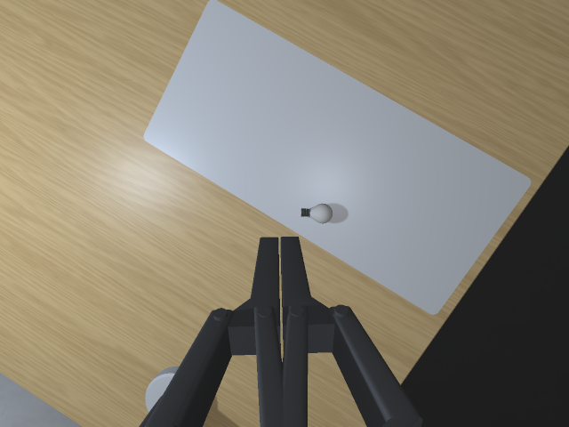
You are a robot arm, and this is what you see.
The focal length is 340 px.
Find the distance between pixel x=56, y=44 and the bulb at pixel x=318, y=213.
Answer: 16.7 inches
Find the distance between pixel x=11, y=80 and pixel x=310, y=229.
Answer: 18.6 inches
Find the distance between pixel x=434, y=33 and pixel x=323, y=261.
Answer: 12.0 inches
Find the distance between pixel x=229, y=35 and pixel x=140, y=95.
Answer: 5.6 inches
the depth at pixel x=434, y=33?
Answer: 15.5 inches
